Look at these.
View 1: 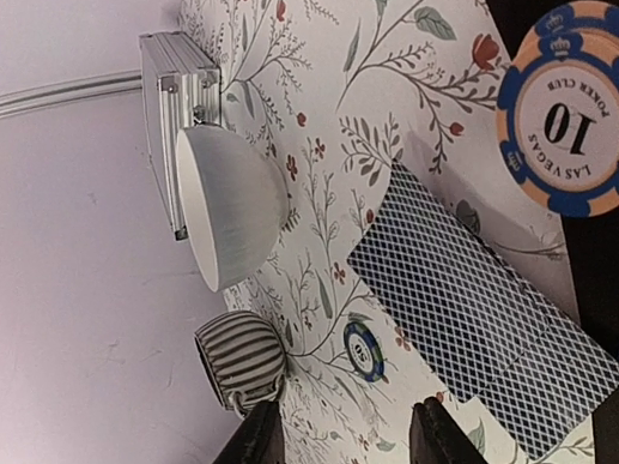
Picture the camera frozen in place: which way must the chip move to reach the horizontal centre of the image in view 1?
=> Left.
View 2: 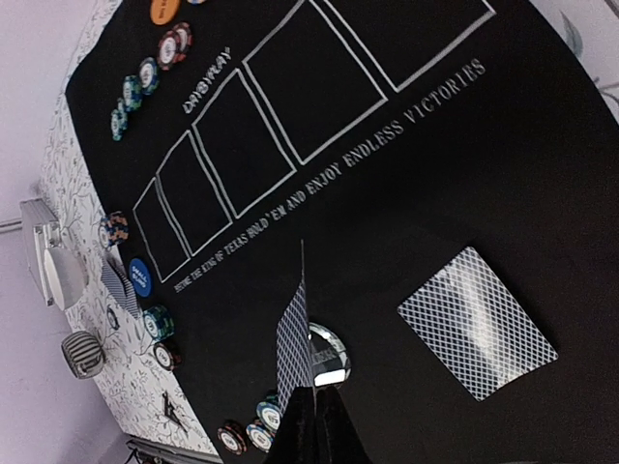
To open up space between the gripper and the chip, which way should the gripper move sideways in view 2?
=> Right.
